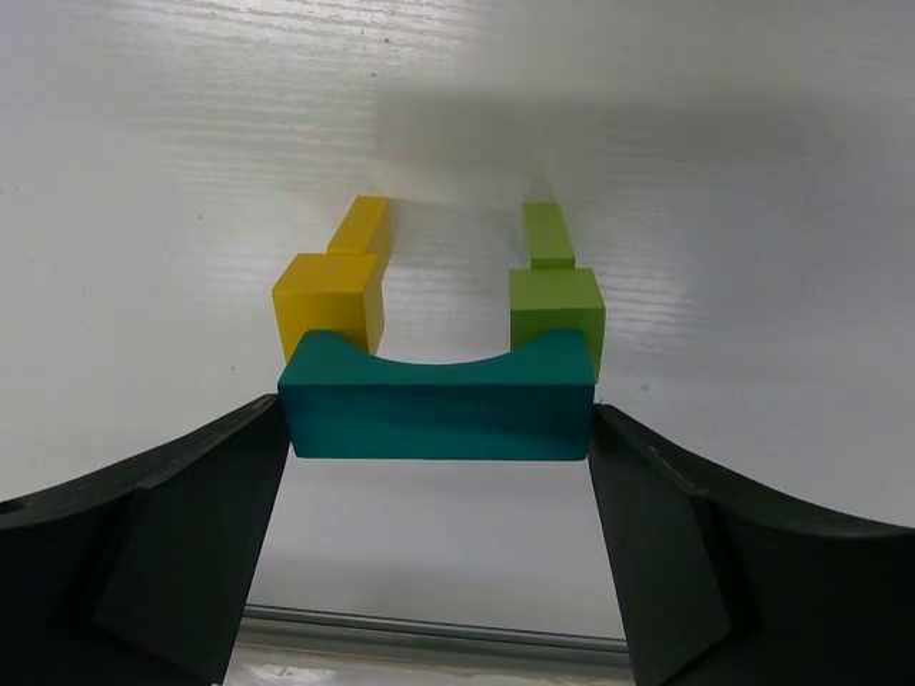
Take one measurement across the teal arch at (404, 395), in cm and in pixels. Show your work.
Physical size: about 7.5 cm
Edges: (279, 395), (592, 395)
Size in the image = 592 - 279 = 313 px
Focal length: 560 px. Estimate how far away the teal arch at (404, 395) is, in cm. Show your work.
Distance from the camera = focal length * physical size / size in the image = 560 * 7.5 / 313 = 13.4 cm
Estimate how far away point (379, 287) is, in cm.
16.9
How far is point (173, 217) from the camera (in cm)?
21.8
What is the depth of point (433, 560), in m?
0.322
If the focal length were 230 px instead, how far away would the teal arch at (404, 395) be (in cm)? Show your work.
Distance from the camera = focal length * physical size / size in the image = 230 * 7.5 / 313 = 5.5 cm
